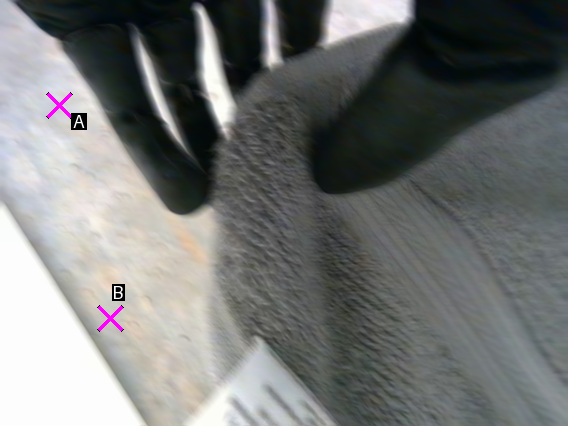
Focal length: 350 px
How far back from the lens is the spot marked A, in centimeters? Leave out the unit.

64.3

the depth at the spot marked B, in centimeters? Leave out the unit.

57.2

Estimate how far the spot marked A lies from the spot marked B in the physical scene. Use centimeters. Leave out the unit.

40.4

